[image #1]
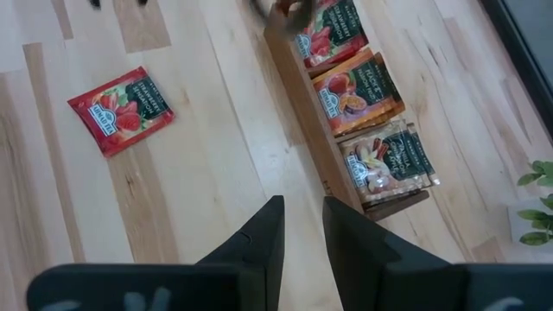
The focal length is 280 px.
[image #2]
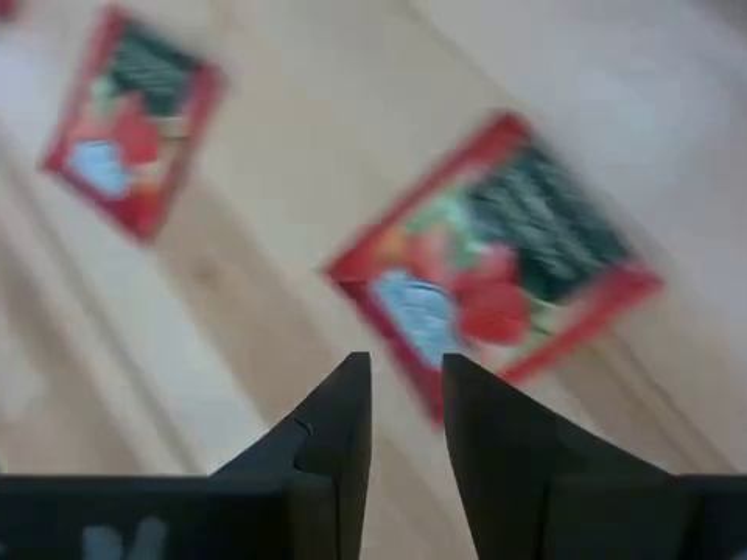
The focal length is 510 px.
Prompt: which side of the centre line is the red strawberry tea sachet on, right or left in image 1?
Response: Left.

